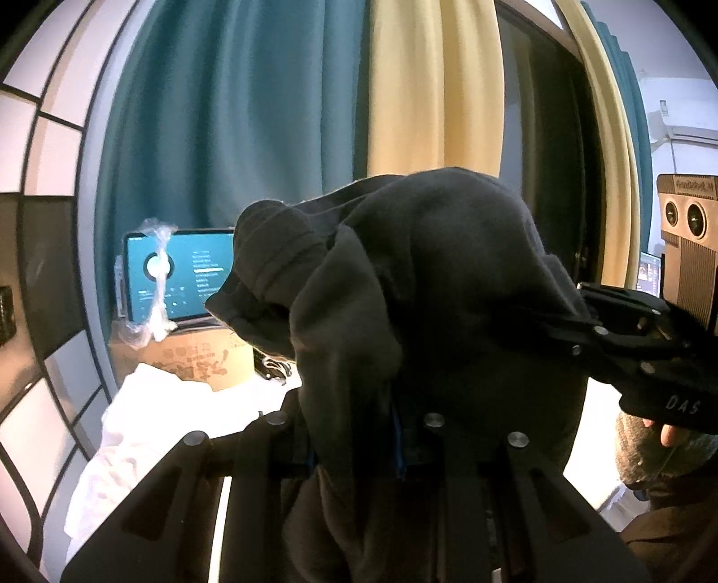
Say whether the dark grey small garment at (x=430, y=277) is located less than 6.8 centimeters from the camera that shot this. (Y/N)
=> N.
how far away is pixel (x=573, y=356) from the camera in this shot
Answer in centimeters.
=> 8.9 centimeters.
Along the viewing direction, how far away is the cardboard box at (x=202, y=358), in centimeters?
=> 40.0 centimeters.
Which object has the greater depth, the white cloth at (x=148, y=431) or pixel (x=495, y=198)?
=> The white cloth at (x=148, y=431).
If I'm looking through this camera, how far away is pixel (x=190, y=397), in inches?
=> 13.0 inches.
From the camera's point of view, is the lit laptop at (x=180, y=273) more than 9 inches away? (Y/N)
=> Y.
